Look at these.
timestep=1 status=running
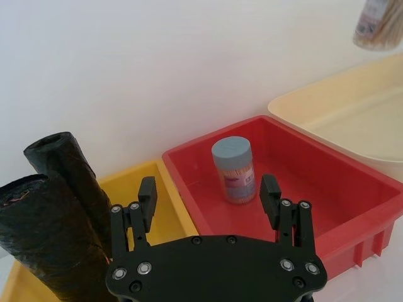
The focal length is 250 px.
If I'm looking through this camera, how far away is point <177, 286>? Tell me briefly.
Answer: About 96 millimeters.
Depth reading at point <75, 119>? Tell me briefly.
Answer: About 343 millimeters from the camera.
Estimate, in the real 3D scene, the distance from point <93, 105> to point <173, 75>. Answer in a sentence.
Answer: They're about 124 millimeters apart.
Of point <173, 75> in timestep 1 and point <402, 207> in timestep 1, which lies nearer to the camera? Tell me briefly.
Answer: Looks like point <402, 207> in timestep 1.
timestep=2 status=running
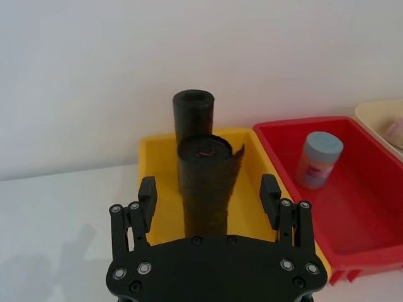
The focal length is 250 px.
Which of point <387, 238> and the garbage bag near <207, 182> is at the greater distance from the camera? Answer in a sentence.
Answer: Point <387, 238> is the more distant one.
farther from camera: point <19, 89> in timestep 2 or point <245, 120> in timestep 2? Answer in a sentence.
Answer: Point <245, 120> in timestep 2 is deeper.
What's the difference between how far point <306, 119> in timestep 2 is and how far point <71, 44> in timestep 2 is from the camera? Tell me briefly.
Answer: Looks like 125 millimeters.
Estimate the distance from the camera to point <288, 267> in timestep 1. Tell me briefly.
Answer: Looks like 102 millimeters.
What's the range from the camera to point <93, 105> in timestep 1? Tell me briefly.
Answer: Somewhere near 345 millimeters.
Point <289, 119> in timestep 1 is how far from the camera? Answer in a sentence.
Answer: Point <289, 119> in timestep 1 sits about 466 millimeters away.
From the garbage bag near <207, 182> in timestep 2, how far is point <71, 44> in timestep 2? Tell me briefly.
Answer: Somewhere around 257 millimeters.
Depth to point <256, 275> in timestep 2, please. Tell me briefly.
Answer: Approximately 97 millimeters.
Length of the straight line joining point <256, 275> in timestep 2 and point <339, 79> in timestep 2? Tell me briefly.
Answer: About 449 millimeters.
